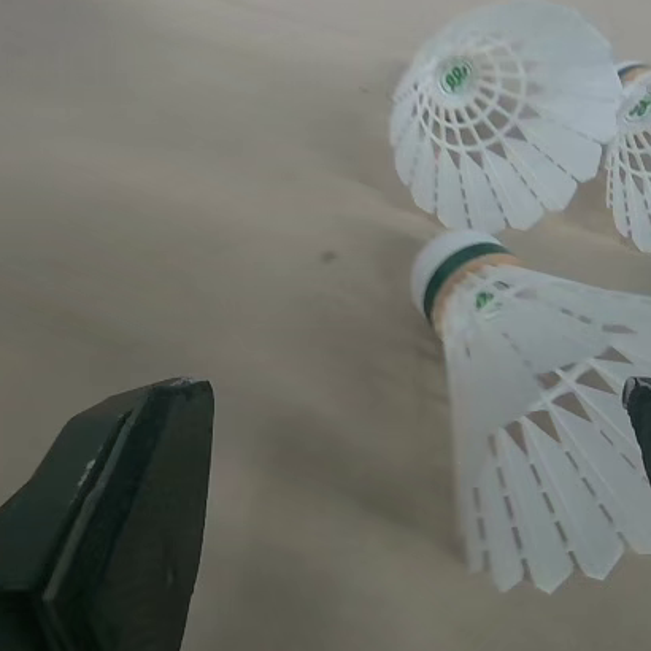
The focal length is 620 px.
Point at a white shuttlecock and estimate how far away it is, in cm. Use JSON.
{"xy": [508, 97], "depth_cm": 18.4}
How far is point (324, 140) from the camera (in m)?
0.19
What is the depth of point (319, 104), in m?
0.20
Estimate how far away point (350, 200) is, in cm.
17.9
